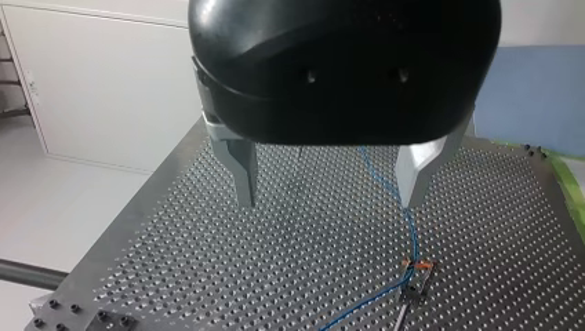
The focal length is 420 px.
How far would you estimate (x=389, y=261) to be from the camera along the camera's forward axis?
0.666 metres

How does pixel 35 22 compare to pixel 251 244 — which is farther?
pixel 35 22

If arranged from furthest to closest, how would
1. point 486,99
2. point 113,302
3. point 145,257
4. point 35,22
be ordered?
point 35,22
point 486,99
point 145,257
point 113,302

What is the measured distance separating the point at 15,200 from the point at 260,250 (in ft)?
5.050

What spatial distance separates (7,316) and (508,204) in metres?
1.514

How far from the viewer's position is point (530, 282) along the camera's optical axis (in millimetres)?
654

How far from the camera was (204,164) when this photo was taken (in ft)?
2.768

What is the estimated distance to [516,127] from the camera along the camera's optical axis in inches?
43.61

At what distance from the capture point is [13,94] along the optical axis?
2081mm

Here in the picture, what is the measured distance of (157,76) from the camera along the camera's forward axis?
1620 millimetres

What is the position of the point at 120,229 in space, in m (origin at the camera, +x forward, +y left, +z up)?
(0.675, 0.283, -0.082)

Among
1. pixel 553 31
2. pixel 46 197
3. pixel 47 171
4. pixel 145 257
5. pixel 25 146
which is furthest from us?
pixel 25 146

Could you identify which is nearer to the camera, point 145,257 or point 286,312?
point 286,312

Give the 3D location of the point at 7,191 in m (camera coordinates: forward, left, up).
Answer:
(1.779, 1.227, -0.053)

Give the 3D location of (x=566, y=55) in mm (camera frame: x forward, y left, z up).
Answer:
(1257, -806, 368)

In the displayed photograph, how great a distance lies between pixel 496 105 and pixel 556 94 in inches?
6.46

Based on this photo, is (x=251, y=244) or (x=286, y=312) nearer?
(x=286, y=312)

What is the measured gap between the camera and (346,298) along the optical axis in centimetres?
59.9

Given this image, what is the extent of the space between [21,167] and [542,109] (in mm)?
2073

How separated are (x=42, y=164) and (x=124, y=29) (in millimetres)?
840

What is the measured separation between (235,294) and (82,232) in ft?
4.168

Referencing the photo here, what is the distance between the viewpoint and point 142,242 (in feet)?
2.159

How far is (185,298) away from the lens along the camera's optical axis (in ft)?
1.895
